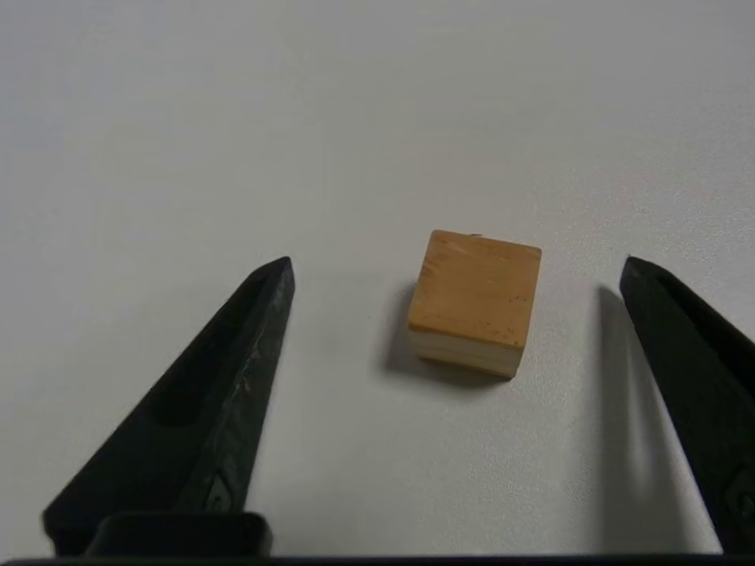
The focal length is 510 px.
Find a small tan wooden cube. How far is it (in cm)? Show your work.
Position in the image: (475, 299)
Edges: (413, 289), (531, 315)
Apparent size = √((531 - 413)² + (315 - 289)²) = 121 px
Real size ≈ 2.6 cm
Depth = focal length × real size / apparent size = 510 × 2.6 / 121 = 11.0 cm
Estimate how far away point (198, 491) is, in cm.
6.9
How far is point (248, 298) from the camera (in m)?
0.103
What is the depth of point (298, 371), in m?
0.134
